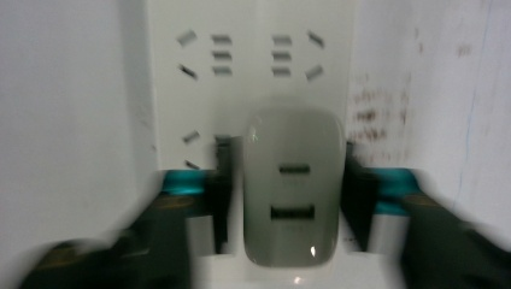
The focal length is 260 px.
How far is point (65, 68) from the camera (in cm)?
13.5
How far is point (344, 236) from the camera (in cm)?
16.2
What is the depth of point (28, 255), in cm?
16.0
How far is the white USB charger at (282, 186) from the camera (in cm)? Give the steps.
Actual span: about 3.2 cm
Opposite edges: (244, 186), (340, 186)
Apparent span = 340 - 244 = 96 px
Depth = focal length * actual span / apparent span = 260 * 3.2 / 96 = 8.7 cm
